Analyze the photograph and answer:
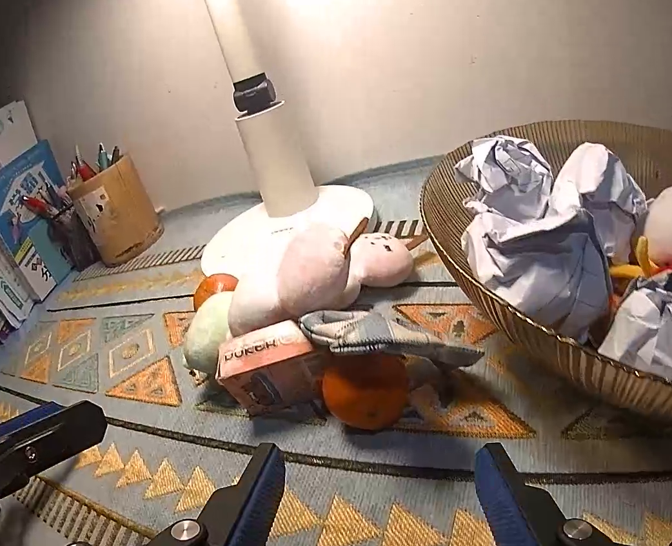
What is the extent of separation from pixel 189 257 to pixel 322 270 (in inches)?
10.74

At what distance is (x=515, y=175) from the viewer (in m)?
0.199

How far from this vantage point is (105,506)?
6.89 inches

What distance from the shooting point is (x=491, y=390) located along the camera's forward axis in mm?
175

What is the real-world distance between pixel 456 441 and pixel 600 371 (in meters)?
0.083

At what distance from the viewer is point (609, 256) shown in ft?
0.530

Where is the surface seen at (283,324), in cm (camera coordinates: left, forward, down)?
(2.5, 18.5, 2.4)

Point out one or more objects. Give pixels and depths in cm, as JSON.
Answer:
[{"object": "pink poker card box", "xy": [269, 363], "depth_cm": 17.6}, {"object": "grey sock", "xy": [385, 337], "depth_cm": 12.9}, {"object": "ribbed brown bowl", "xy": [662, 389], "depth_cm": 7.8}]

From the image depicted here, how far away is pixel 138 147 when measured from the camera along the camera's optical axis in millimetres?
465

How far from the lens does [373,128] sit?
373 mm

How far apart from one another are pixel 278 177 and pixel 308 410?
21.8 centimetres

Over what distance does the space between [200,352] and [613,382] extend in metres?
0.192

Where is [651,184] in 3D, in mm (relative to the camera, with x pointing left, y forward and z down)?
(-244, 239, -86)

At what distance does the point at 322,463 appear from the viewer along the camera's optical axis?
168 millimetres

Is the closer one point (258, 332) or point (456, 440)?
point (456, 440)

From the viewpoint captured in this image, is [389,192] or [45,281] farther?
[45,281]

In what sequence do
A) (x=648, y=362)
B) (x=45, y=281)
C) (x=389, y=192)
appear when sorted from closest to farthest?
1. (x=648, y=362)
2. (x=389, y=192)
3. (x=45, y=281)

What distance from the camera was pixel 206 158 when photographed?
0.451 metres
